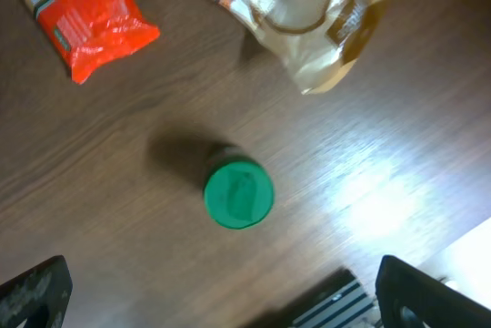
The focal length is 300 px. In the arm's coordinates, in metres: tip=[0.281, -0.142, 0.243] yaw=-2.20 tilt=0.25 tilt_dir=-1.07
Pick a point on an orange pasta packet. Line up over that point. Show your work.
Orange pasta packet: at (98, 30)
Where the gripper would land: (203, 149)
Gap right in the image ≈ -0.100 m
Gap up in the image ≈ 0.120 m
Image right, in the arm's axes = (cos(yaw), sin(yaw)) = (cos(-2.20), sin(-2.20)) = (-0.589, -0.808)
Image up, in the arm's axes = (-sin(yaw), cos(yaw)) = (0.808, -0.589)
Move = gap right × image right + gap up × image up = -0.100 × (-0.589, -0.808) + 0.120 × (0.808, -0.589) = (0.156, 0.010) m
Goal = tip + move = (0.281, -0.142) + (0.156, 0.010) = (0.437, -0.132) m
Distance to move = √(0.156² + 0.010²) = 0.156 m
Lined up before the move (within 0.02 m)? 0.156 ≥ 0.02, so no
